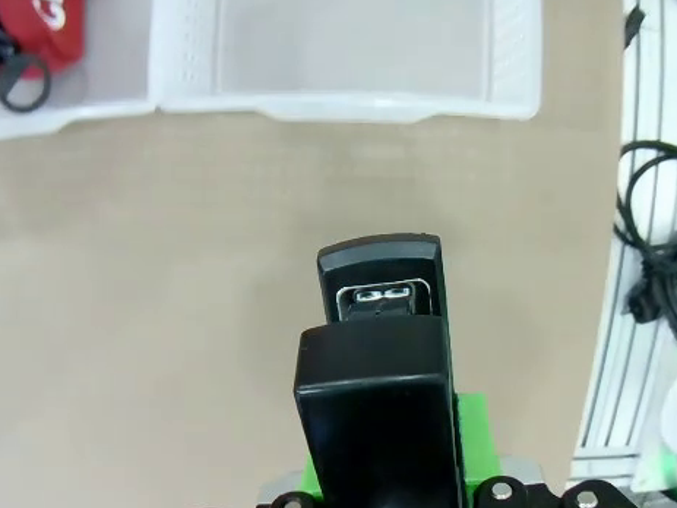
The camera is separated from the surface at (594,126) by thirty-five centimetres.
The camera is separated from the surface at (5,255) by thirty-nine centimetres.
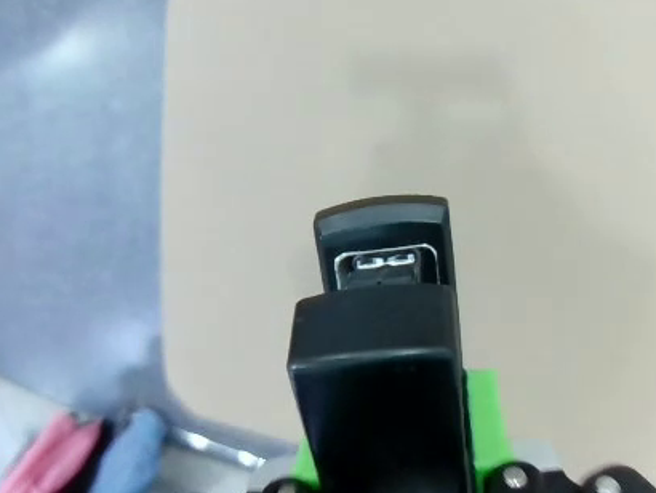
The camera is separated from the surface at (13,373) by one hundred eighty-seven centimetres.
The camera is separated from the surface at (333,173) by thirty-three centimetres.
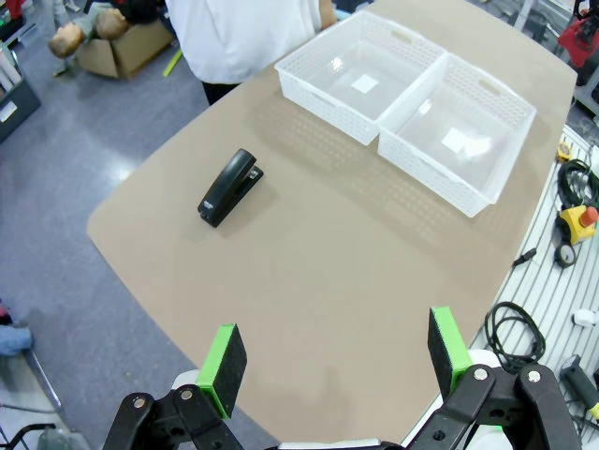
The camera is separated from the surface at (19,299) by one hundred thirty-six centimetres.
The camera is separated from the surface at (30,139) by one hundred eighty-two centimetres.
